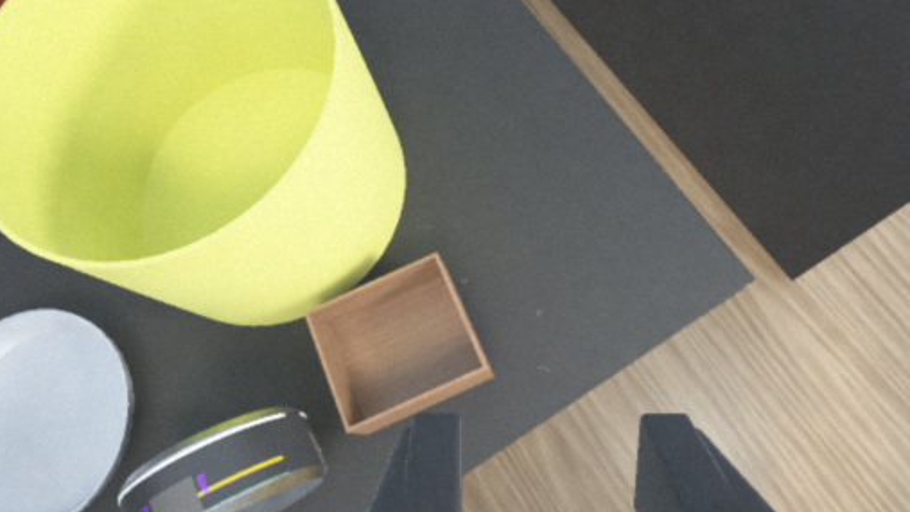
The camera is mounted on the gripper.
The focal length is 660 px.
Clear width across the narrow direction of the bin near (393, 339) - 5.8 centimetres
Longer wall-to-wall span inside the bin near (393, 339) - 6.8 centimetres
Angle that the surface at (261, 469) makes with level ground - 43 deg
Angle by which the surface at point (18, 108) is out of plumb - 0 deg
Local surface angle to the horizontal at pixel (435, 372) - 0 deg
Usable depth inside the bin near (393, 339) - 3.6 centimetres
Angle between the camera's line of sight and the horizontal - 72 deg
